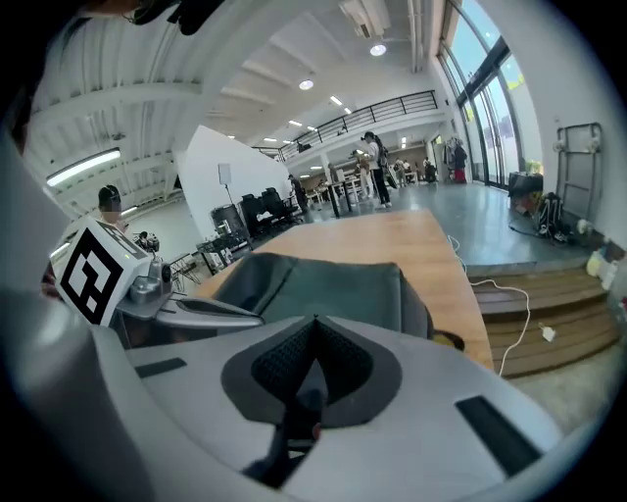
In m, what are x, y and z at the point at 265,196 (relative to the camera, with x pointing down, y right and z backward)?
(-1.295, -1.355, -3.736)

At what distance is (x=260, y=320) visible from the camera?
14.1 cm

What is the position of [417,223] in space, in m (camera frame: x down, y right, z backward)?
(-0.099, 0.458, -0.592)

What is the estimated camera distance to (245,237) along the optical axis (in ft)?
6.108

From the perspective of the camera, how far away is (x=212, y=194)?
2863 millimetres

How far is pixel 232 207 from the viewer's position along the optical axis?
3.006m

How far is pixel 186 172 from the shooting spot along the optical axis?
2252 mm

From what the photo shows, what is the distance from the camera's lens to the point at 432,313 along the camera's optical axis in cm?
21.7

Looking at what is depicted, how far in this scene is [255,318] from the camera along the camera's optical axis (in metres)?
0.140

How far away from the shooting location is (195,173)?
2.451 m

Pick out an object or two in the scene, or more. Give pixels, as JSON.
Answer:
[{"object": "bag", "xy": [333, 278]}]
